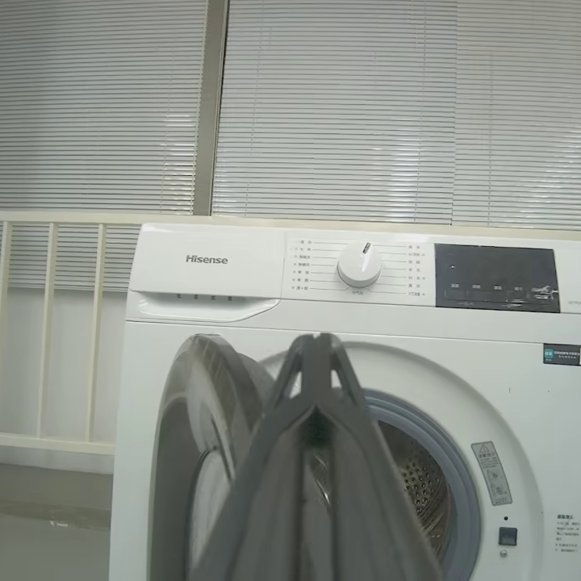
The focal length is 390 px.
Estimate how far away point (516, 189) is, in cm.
145.2
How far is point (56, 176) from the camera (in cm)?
157.9
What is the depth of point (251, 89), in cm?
153.9
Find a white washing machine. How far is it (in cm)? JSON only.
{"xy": [459, 313], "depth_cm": 48.1}
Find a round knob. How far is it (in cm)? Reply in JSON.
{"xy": [358, 269], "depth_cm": 47.5}
